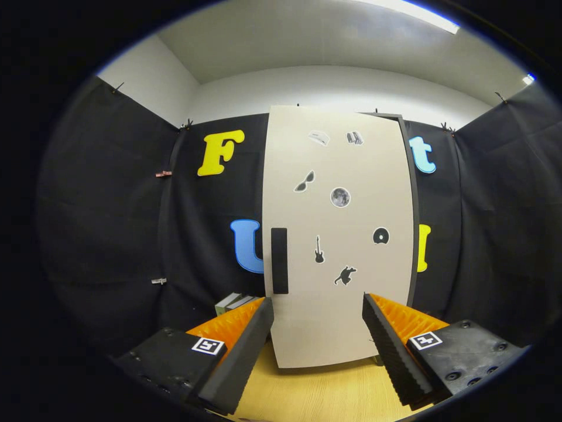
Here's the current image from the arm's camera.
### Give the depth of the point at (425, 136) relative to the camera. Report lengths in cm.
about 70.2 centimetres

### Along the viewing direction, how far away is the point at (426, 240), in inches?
about 24.3 inches

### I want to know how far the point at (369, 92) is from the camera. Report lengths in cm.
about 97.2 centimetres

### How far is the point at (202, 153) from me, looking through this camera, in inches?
about 41.5 inches

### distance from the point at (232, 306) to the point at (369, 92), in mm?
about 1560 millimetres

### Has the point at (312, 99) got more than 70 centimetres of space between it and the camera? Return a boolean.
true

